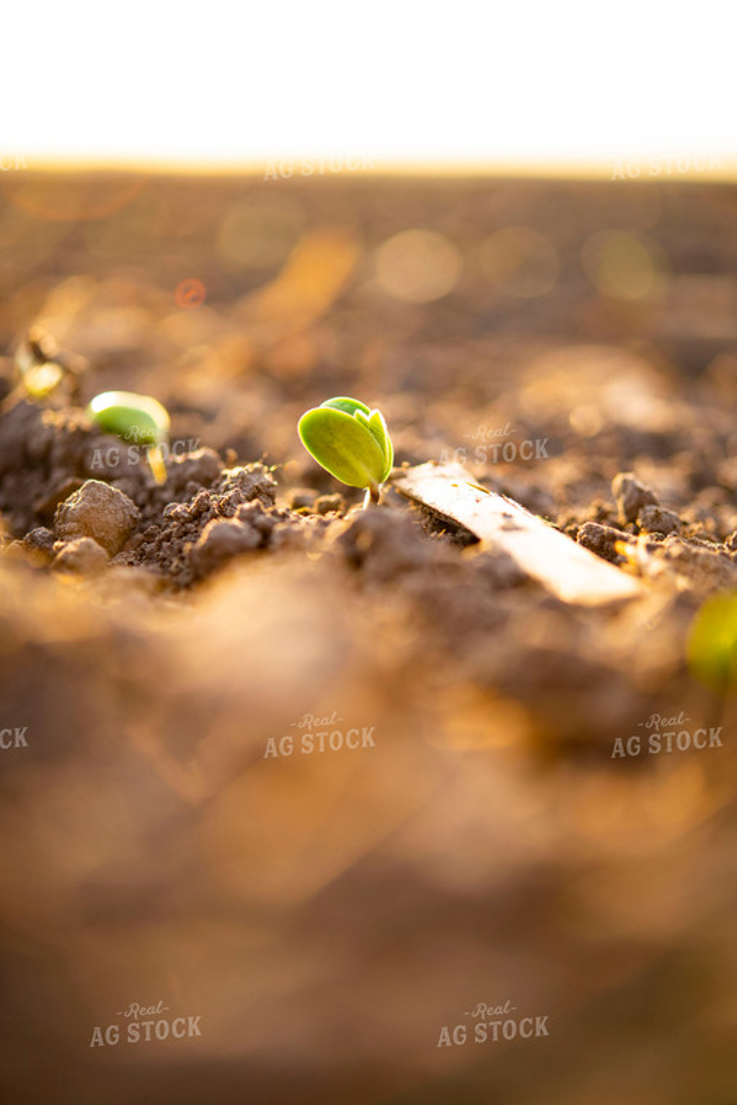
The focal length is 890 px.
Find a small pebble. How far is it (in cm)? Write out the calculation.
Position in the image: (98, 516)
Edges: (55, 513), (140, 519)
Size in the image = √((140 − 55)² + (519 − 513)²) = 85 px
Real size ≈ 1.6 cm
Distance = focal length × real size / size in the image = 890 × 1.6 / 85 = 16.8 cm
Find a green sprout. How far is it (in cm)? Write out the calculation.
Position in the image: (349, 444)
Edges: (316, 407), (384, 480)
Size in the image = √((384 − 316)² + (480 − 407)²) = 100 px
Real size ≈ 1.8 cm
Distance = focal length × real size / size in the image = 890 × 1.8 / 100 = 16.0 cm
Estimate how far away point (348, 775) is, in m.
0.115
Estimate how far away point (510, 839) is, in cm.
11.2
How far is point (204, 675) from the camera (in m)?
0.119
